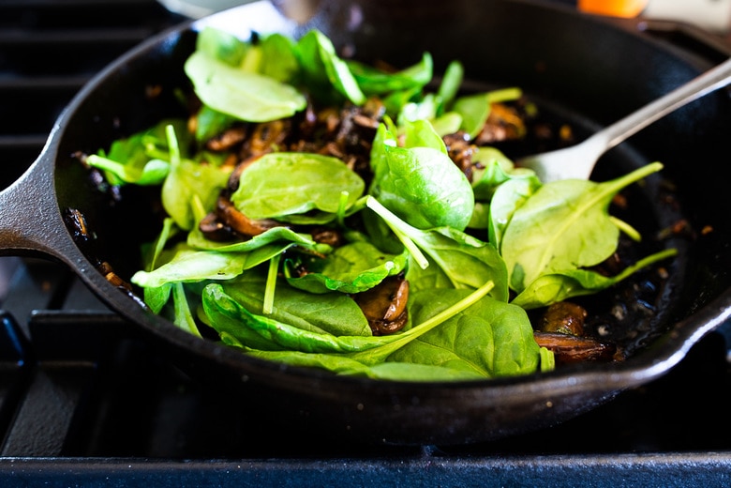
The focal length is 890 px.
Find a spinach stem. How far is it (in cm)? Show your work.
Location: (421, 327)
Edge pixels: (361, 361), (494, 286)
Span in the image = sqrt((494 - 361)^2 + (361 - 286)^2) = 153 px
Actual span ≈ 4.9 cm
Distance from the camera = focal length * actual span / span in the image = 890 * 4.9 / 153 = 28.5 cm
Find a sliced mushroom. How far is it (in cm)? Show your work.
Location: (574, 347)
Edge pixels: (535, 340), (614, 354)
Span in the image = sqrt((614 - 535)^2 + (354 - 340)^2) = 80 px
Actual span ≈ 2.6 cm
Distance from the camera = focal length * actual span / span in the image = 890 * 2.6 / 80 = 28.9 cm
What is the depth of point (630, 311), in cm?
33.2
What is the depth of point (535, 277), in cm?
32.3
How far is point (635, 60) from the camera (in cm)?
40.1
